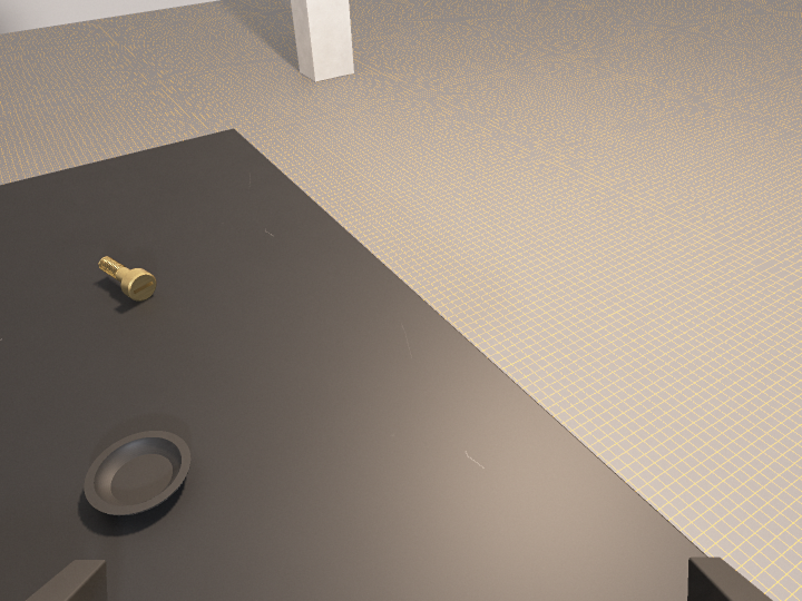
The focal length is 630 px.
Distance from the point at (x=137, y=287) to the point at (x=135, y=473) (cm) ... 16.4 cm
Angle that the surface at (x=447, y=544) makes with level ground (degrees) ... 0 degrees
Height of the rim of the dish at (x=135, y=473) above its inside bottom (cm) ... 0.7 cm
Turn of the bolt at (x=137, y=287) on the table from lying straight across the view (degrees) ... 39 degrees
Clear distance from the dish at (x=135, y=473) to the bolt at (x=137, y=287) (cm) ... 13.8 cm
